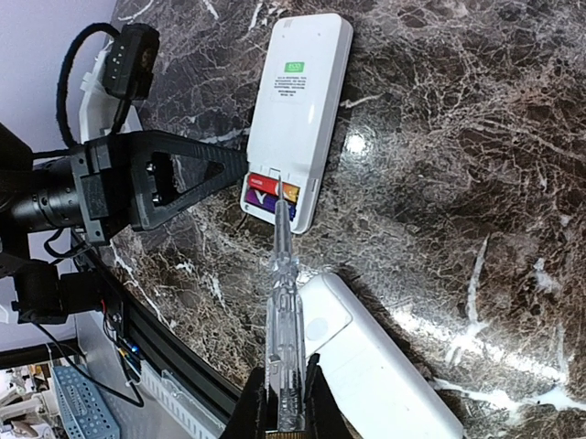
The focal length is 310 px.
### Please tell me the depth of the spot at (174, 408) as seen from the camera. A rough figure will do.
0.31 m

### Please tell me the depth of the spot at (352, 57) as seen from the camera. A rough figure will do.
0.17 m

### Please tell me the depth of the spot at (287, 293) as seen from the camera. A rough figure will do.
0.11 m

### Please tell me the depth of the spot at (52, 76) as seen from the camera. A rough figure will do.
0.43 m

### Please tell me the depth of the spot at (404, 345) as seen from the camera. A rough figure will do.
0.16 m

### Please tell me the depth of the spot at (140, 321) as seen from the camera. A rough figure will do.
0.35 m

